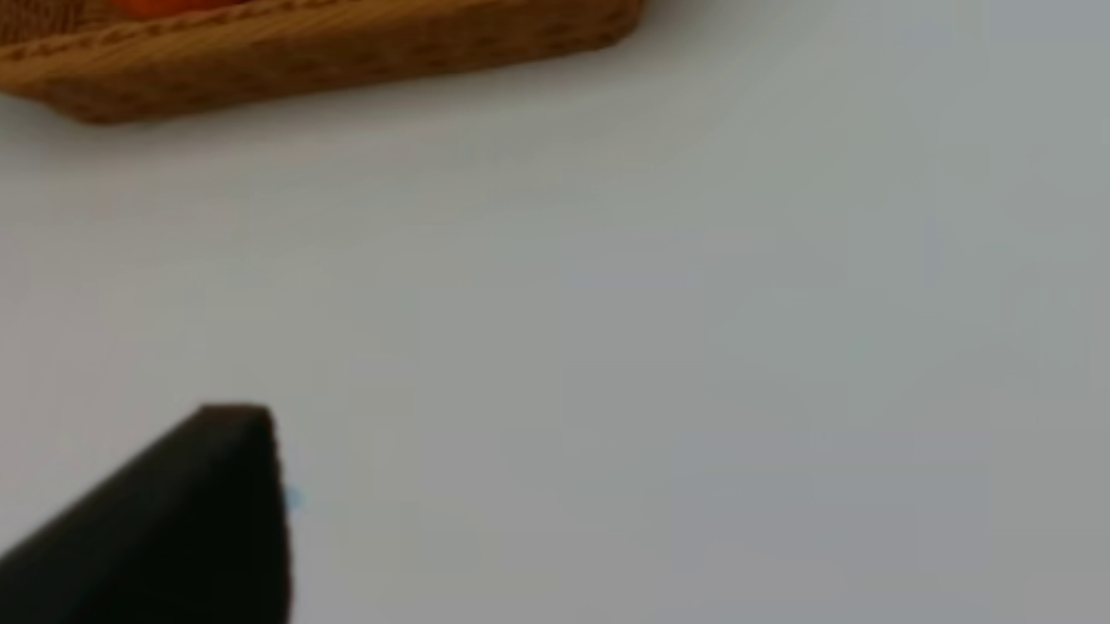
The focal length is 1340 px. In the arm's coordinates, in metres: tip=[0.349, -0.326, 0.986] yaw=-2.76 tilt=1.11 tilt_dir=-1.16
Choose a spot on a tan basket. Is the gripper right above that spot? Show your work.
Tan basket: at (351, 52)
Spot straight below the gripper: below the image
Gap right in the image ~ -0.158 m
Gap up in the image ~ 0.311 m
Image right, in the arm's axes = (cos(yaw), sin(yaw)) = (cos(-2.76), sin(-2.76)) = (-0.928, -0.372)
Image up, in the arm's axes = (-sin(yaw), cos(yaw)) = (0.372, -0.928)
Move = gap right * image right + gap up * image up = -0.158 * (-0.928, -0.372) + 0.311 * (0.372, -0.928) = (0.262, -0.230) m
Goal = tip + move = (0.349, -0.326) + (0.262, -0.230) = (0.611, -0.556) m
Length of the move = sqrt(0.262**2 + (-0.230)**2) = 0.349 m
Lined up (within 0.02 m)? 0.349 >= 0.02, so no
